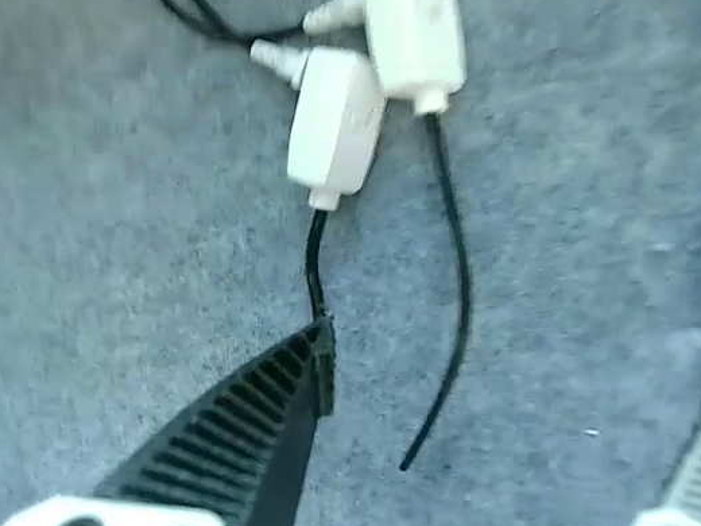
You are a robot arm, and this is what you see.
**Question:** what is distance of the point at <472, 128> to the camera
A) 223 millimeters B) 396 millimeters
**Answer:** A) 223 millimeters

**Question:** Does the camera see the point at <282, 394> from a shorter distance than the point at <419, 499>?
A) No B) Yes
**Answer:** B) Yes

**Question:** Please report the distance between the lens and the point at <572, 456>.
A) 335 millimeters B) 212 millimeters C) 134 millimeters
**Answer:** B) 212 millimeters

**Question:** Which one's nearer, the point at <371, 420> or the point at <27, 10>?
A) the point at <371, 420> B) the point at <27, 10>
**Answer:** A) the point at <371, 420>

